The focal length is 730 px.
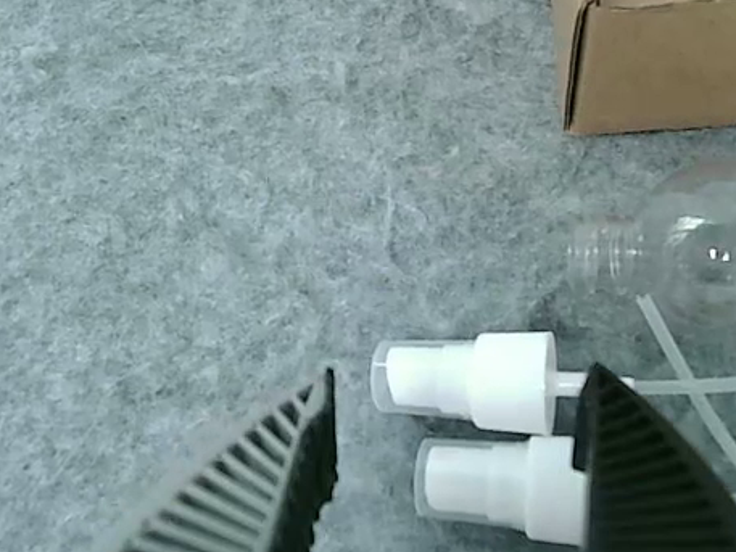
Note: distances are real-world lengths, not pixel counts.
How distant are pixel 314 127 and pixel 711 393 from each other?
13.2 cm

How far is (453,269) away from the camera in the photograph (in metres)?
0.192

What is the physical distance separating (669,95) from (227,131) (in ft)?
0.421

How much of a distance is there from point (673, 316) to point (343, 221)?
0.091 metres

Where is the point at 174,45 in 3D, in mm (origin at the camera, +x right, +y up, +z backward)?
(-64, 77, -247)

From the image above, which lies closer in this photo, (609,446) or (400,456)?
(609,446)

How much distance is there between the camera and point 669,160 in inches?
7.48

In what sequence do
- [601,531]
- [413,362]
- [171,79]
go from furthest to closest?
1. [171,79]
2. [413,362]
3. [601,531]

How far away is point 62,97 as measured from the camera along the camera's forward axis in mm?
249

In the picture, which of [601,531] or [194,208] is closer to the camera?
[601,531]

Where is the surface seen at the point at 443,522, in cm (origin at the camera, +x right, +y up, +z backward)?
(1.8, -5.8, -17.0)

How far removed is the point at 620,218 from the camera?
0.175 metres

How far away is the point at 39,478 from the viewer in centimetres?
19.9

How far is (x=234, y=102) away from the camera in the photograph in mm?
232

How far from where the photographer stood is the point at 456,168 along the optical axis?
20.4 cm

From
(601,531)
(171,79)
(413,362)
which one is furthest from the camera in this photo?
(171,79)

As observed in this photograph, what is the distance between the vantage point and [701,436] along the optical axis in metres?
0.158

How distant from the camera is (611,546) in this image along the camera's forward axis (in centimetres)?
8.6

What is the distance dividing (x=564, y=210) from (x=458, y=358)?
2.24 inches

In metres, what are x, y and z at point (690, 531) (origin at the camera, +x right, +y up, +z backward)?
(0.039, -0.031, -0.087)

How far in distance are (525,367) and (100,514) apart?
117 mm
